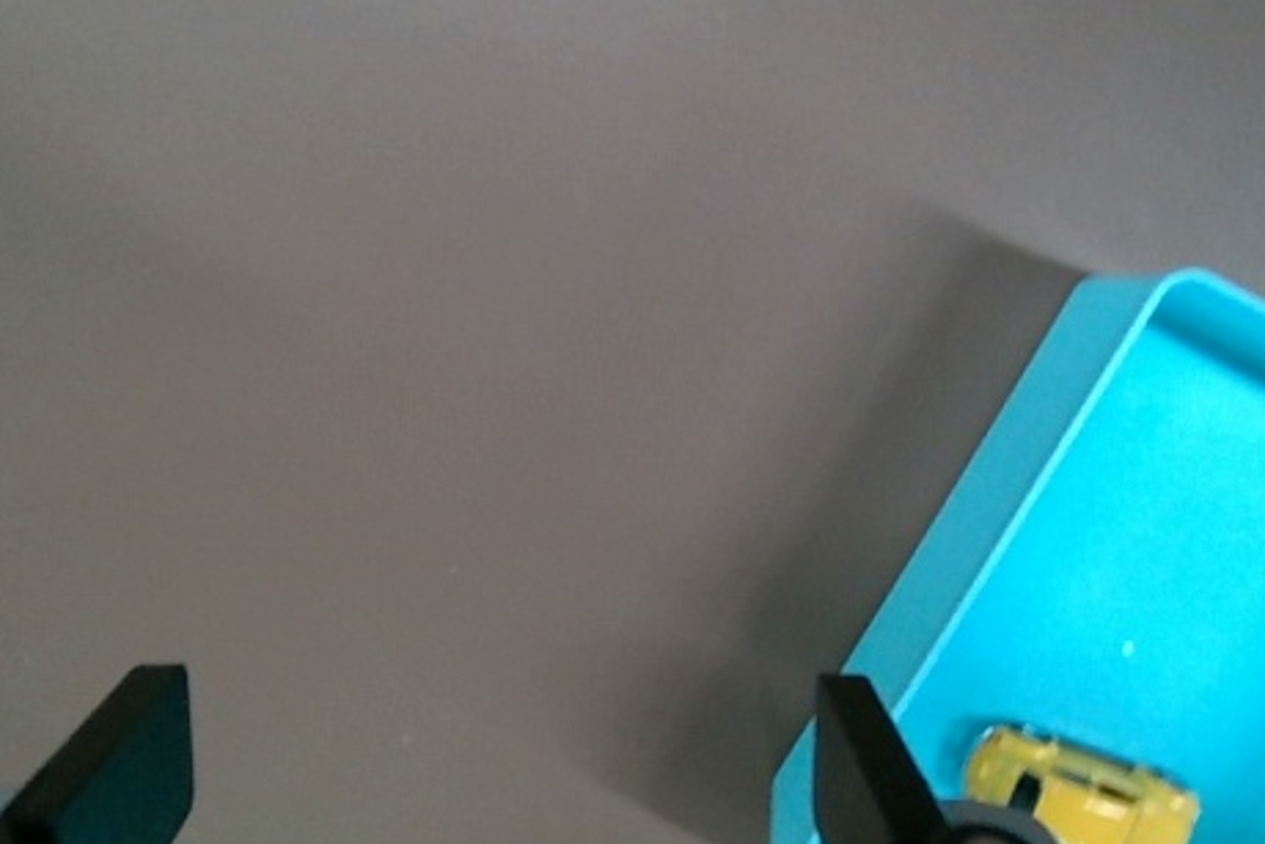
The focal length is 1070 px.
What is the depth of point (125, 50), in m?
0.52
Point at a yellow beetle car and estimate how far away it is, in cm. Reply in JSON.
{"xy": [1109, 812], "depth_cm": 48.0}
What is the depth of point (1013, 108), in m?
0.48
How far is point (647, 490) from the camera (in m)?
0.52
